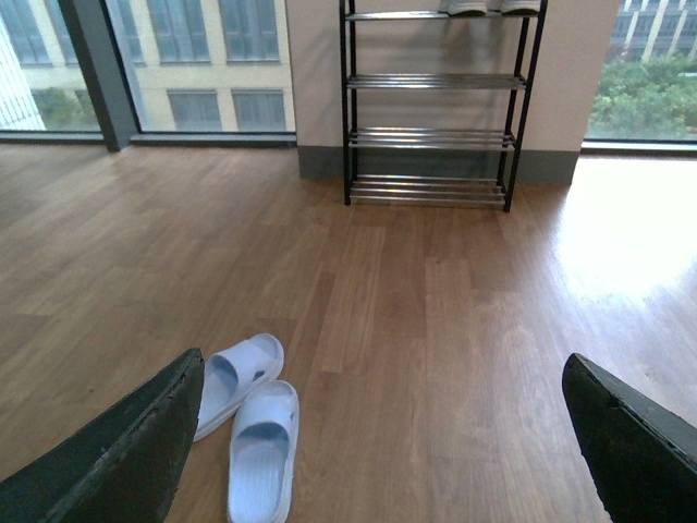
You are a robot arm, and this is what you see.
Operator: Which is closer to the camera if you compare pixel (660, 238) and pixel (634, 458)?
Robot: Depth-wise, of pixel (660, 238) and pixel (634, 458), the nearer is pixel (634, 458).
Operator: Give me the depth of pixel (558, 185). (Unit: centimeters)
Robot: The range from the camera to pixel (558, 185) is 146.6 centimetres.
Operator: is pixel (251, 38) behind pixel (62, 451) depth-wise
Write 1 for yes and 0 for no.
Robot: 1
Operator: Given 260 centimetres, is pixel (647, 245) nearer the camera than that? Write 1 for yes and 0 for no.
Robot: 1
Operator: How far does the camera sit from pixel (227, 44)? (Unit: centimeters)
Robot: The depth of pixel (227, 44) is 165.9 centimetres.
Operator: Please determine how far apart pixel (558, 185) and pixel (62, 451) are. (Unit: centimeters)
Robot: The straight-line distance between pixel (558, 185) and pixel (62, 451) is 162.0 centimetres.
